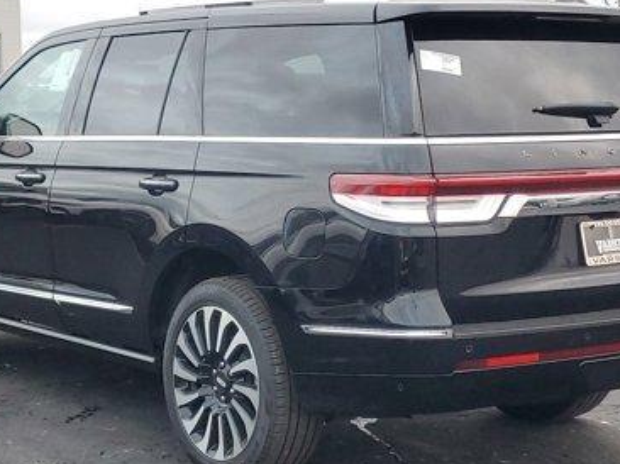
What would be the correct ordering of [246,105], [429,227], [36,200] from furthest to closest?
[36,200] > [246,105] > [429,227]

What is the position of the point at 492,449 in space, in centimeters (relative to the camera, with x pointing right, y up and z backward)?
(77, -92, -528)

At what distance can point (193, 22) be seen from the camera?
5195mm

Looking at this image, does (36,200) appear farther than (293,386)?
Yes

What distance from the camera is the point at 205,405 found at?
15.8 feet

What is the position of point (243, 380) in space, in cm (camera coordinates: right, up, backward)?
(-25, -55, -464)

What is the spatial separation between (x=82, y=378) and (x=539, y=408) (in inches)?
94.0

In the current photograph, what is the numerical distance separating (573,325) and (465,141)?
73cm

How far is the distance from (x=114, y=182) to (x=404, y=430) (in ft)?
5.52

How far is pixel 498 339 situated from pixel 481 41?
1.08 m

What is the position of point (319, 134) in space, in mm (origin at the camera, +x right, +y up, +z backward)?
(33, 348, -4423)

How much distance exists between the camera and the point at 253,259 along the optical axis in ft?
14.7

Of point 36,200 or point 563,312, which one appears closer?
point 563,312

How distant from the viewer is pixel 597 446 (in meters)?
5.34

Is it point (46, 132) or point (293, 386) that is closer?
point (293, 386)

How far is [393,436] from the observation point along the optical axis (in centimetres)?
546

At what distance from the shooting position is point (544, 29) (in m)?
4.61

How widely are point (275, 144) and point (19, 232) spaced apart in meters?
1.82

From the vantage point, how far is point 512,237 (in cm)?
416

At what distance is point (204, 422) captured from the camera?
4826mm

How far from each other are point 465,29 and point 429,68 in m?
0.25

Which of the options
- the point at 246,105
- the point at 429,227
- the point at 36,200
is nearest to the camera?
the point at 429,227

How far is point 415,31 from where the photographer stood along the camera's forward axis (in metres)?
4.37
